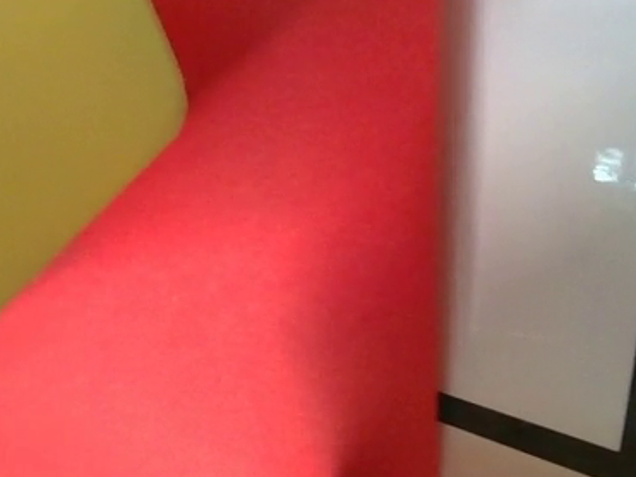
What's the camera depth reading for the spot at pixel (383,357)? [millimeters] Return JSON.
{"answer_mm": 86}

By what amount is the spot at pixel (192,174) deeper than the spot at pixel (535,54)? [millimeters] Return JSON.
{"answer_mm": 31}

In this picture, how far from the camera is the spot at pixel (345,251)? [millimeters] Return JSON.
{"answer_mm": 88}

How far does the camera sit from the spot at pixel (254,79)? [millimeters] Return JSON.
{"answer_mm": 93}

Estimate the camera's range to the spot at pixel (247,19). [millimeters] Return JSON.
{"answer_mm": 92}

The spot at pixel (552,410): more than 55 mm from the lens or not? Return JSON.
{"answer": true}

